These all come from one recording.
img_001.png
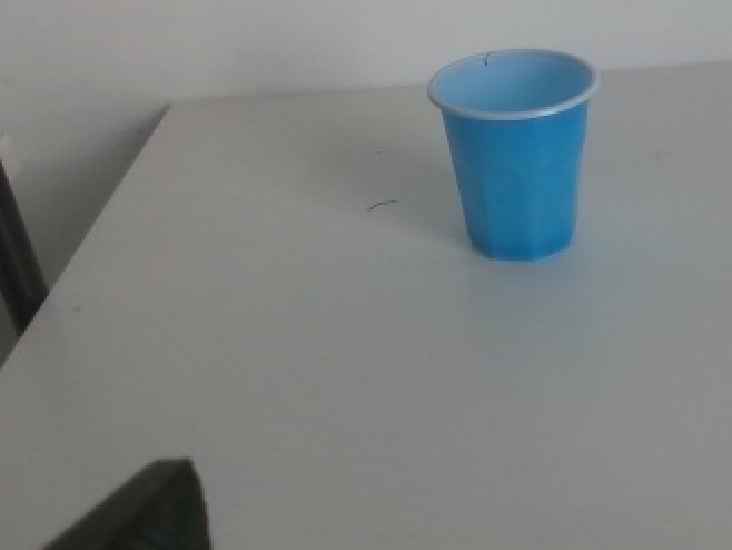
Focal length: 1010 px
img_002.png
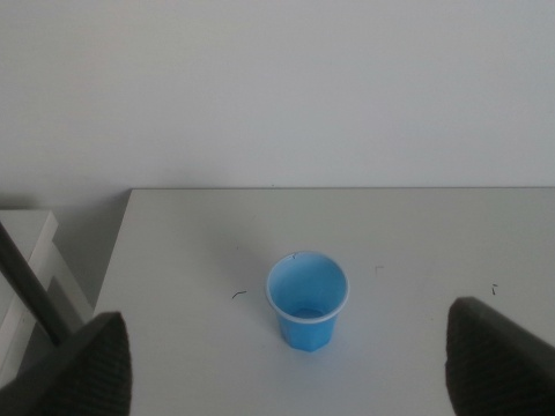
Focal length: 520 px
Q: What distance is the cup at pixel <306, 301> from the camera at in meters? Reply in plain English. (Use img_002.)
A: I'd say 0.51 meters.
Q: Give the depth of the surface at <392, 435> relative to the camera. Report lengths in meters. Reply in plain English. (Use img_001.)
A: I'd estimate 0.36 meters.
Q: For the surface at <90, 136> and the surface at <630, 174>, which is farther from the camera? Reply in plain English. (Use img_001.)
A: The surface at <90, 136> is more distant.
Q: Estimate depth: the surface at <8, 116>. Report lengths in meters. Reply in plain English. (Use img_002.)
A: I'd estimate 0.58 meters.
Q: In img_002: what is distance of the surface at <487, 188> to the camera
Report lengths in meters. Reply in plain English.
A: It's 0.63 meters away.
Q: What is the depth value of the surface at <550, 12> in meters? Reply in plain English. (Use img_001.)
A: Depth: 0.61 meters.
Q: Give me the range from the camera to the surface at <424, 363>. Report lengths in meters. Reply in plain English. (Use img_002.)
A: It's about 0.48 meters away.
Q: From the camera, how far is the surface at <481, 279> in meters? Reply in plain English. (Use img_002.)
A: It's about 0.54 meters away.
